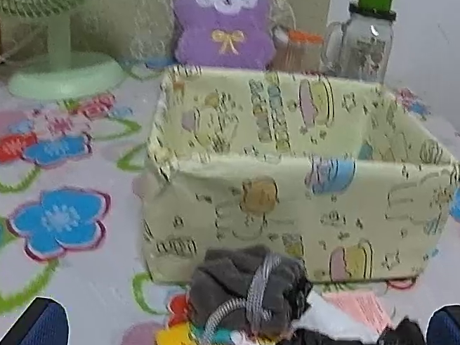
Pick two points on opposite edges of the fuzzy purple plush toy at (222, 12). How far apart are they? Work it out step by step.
True size ≈ 13.8 cm
Endpoints: (175, 15), (270, 11)
Size in pixels = sqrt((270 - 175)^2 + (15 - 11)^2) = 95 px
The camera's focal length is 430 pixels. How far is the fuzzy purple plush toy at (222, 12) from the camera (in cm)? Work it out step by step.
Depth = focal length * true size / size in pixels = 430 * 13.8 / 95 = 62.5 cm
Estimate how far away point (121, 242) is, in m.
0.309
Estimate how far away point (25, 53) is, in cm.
64.2
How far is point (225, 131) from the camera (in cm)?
37.7
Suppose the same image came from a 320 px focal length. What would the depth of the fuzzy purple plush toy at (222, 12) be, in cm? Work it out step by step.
Depth = focal length * true size / size in pixels = 320 * 13.8 / 95 = 46.5 cm
